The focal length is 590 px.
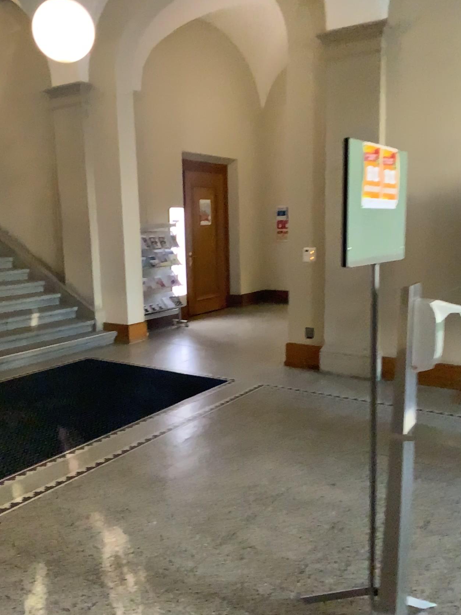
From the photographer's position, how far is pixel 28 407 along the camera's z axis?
4.84 metres

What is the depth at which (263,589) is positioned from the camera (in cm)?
249

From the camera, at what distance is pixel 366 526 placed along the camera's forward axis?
2950 mm

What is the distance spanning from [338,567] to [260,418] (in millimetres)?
1995

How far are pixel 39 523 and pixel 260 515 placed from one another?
1163mm

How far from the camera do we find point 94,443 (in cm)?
414

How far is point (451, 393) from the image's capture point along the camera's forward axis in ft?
16.0

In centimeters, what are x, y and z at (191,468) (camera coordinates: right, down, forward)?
(-25, 102, 372)

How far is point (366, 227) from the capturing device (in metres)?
1.96

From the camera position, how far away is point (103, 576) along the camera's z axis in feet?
8.56

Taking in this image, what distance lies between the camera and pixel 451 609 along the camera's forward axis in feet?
7.67

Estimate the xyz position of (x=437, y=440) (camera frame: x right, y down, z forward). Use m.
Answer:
(1.37, 0.88, 3.85)

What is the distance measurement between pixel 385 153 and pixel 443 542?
1902 mm

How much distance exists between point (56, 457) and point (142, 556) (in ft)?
4.57

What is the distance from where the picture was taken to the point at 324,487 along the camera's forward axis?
3405 mm

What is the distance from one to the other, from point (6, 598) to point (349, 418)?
111 inches

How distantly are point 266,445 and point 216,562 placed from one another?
55.6 inches

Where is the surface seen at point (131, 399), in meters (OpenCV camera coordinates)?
(-0.85, 0.78, 5.00)
